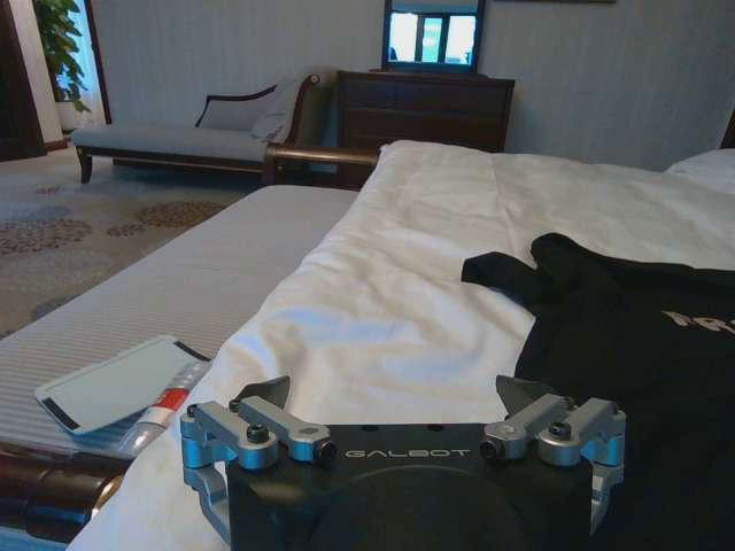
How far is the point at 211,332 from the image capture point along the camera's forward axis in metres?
0.756

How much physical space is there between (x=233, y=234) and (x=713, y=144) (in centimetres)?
357.1

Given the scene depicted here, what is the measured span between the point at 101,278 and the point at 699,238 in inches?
81.66

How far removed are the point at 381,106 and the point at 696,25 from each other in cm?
214.0

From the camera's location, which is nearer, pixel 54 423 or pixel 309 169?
pixel 54 423

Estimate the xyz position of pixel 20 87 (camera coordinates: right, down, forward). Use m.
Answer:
(-2.986, -1.650, 3.846)

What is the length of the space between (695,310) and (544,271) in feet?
0.655

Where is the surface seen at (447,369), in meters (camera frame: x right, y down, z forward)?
(0.070, 0.080, 0.411)

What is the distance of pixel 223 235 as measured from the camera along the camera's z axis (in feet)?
3.893

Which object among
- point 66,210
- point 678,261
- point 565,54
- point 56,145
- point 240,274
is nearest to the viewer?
point 678,261

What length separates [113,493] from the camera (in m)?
0.311

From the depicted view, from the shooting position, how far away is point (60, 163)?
3831 millimetres

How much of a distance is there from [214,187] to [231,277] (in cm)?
269.9

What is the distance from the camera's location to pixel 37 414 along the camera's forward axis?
555 millimetres

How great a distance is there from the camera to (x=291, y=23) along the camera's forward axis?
337.0 centimetres

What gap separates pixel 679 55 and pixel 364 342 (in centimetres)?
371.6

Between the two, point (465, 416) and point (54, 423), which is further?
point (54, 423)

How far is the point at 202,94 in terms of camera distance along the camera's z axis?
145.05 inches

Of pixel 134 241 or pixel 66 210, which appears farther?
pixel 66 210

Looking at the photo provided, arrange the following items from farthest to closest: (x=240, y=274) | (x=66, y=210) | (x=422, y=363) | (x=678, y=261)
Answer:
1. (x=66, y=210)
2. (x=240, y=274)
3. (x=678, y=261)
4. (x=422, y=363)

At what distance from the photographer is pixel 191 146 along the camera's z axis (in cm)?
311.9

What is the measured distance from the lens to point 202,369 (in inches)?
22.45

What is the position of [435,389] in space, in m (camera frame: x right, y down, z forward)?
(0.057, 0.093, 0.389)
